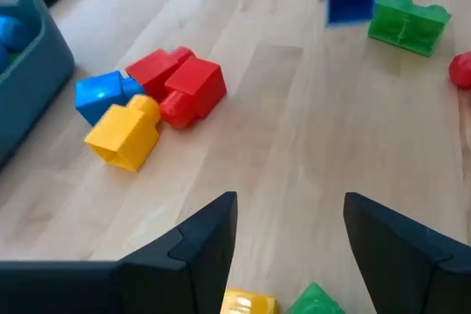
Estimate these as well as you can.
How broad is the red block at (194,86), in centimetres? Approx. 4.2 cm
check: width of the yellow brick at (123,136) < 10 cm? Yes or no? Yes
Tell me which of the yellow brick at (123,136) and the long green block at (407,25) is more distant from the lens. The long green block
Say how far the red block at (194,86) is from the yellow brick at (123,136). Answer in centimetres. Approx. 6.6 cm
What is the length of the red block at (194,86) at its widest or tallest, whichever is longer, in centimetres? Approx. 6.2 cm
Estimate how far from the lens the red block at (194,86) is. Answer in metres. Approx. 0.224 m
